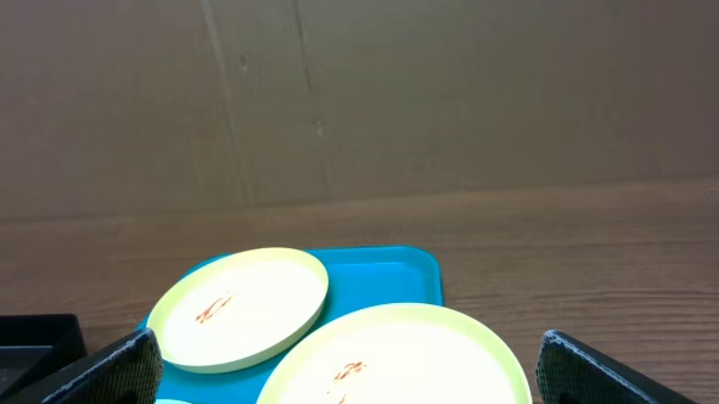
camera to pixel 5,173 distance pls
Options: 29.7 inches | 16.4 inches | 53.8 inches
29.7 inches

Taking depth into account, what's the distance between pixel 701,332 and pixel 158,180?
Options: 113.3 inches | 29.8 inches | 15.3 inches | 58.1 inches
29.8 inches

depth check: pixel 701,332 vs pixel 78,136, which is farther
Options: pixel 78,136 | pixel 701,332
pixel 78,136

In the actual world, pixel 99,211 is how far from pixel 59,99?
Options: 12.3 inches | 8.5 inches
8.5 inches

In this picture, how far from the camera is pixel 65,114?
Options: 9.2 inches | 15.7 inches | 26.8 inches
26.8 inches

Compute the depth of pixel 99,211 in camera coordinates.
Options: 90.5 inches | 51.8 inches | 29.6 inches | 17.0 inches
29.6 inches

